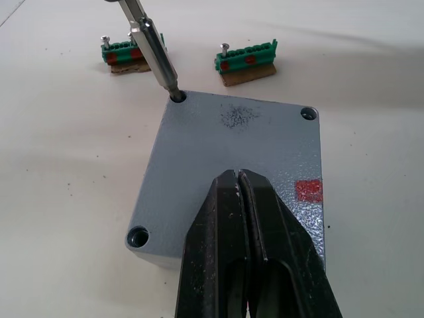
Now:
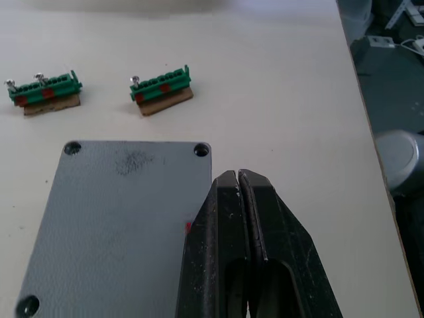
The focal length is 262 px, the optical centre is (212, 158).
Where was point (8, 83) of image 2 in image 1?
[104, 38]
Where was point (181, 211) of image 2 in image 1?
[290, 170]
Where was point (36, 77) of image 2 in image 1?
[129, 36]
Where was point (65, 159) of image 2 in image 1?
[171, 106]
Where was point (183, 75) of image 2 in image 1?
[271, 49]
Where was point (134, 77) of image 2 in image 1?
[224, 45]
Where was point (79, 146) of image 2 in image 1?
[184, 96]
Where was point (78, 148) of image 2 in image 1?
[184, 97]
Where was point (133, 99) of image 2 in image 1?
[217, 68]
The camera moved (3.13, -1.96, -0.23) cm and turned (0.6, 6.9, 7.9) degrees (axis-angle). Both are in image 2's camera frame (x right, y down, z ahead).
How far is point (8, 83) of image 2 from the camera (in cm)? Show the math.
Same point in image 1: (104, 38)
Lens distortion: small
With the camera's turn undone = (104, 38) rotated by (-0.6, -6.9, -7.9) degrees = (49, 53)
Shift in x = 49 - 8 = 41 px
Pixels from centre = 49 - 212 = -163 px
Depth = (focal length × move right - pixels from centre × move ahead) / shift = (262 × 3.13 - (-163) × (-0.23)) / 41 = (820.06 - 37.49) / 41 = 782.57 / 41 = 19.1 cm
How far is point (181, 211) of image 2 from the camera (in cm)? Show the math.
Same point in image 1: (290, 170)
Lens distortion: small
With the camera's turn undone = (290, 170) rotated by (-0.6, -6.9, -7.9) degrees = (258, 164)
Shift in x = 258 - 181 = 77 px
Pixels from centre = 258 - 212 = 46 px
Depth = (focal length × move right - pixels from centre × move ahead) / shift = (262 × 3.13 - 46 × (-0.23)) / 77 = (820.06 - (-10.58)) / 77 = 830.64 / 77 = 10.8 cm
